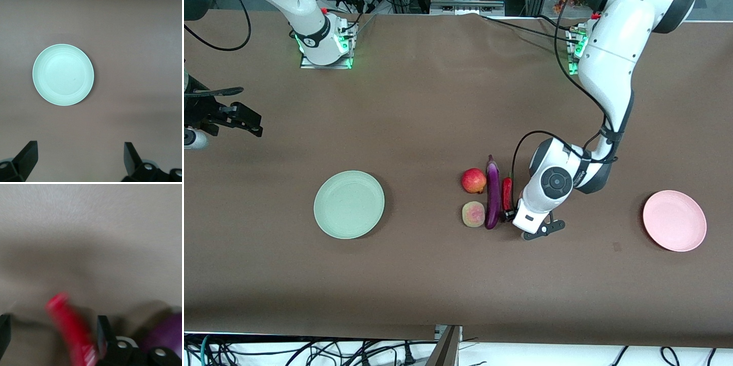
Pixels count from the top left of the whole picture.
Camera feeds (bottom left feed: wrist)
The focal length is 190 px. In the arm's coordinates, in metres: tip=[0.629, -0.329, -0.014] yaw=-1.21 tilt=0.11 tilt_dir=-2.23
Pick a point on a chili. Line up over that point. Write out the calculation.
Chili: pixel (72, 330)
Going straight down, the gripper lands at: (53, 323)
Error right in the image ≈ 0.013 m
Error up in the image ≈ 0.010 m (as if seen from straight overhead; perspective puts the point's pixel below the landing spot)
Image right, in the arm's axes = (cos(yaw), sin(yaw)) = (cos(-1.21), sin(-1.21)) = (0.353, -0.936)
Image up, in the arm's axes = (-sin(yaw), cos(yaw)) = (0.936, 0.353)
Move = error right · image right + error up · image up = 0.013 · (0.353, -0.936) + 0.010 · (0.936, 0.353) = (0.014, -0.009) m
Goal = tip + move = (0.629, -0.329) + (0.014, -0.009) = (0.643, -0.338) m
Distance to move = √(0.014² + (-0.009)²) = 0.017 m
Lined up to begin with (within 0.02 m)? 0.017 < 0.02, so yes
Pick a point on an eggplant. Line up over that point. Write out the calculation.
Eggplant: pixel (177, 338)
Going straight down, the gripper lands at: (53, 323)
Error right in the image ≈ 0.085 m
Error up in the image ≈ 0.005 m (as if seen from straight overhead; perspective puts the point's pixel below the landing spot)
Image right, in the arm's axes = (cos(yaw), sin(yaw)) = (cos(-1.21), sin(-1.21)) = (0.353, -0.936)
Image up, in the arm's axes = (-sin(yaw), cos(yaw)) = (0.936, 0.353)
Move = error right · image right + error up · image up = 0.085 · (0.353, -0.936) + 0.005 · (0.936, 0.353) = (0.035, -0.078) m
Goal = tip + move = (0.629, -0.329) + (0.035, -0.078) = (0.664, -0.407) m
Distance to move = √(0.035² + (-0.078)²) = 0.085 m
Lined up to begin with (within 0.02 m)? 0.085 ≥ 0.02, so no
